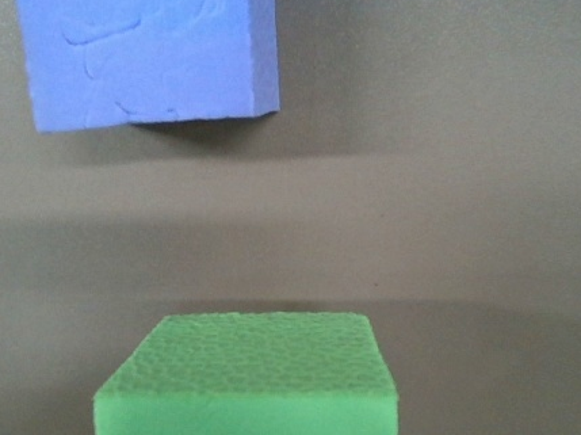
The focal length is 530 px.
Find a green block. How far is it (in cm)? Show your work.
Location: (263, 405)
Opposite edges: (95, 407), (396, 407)
Apparent span = 396 - 95 = 301 px
Physical span ≈ 5.8 cm
Depth = focal length · physical span / apparent span = 530 · 5.8 / 301 = 10.2 cm
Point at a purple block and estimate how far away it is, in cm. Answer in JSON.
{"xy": [146, 19], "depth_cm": 13.1}
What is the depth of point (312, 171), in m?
0.199
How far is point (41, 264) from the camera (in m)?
0.218
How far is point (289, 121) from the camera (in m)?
0.194
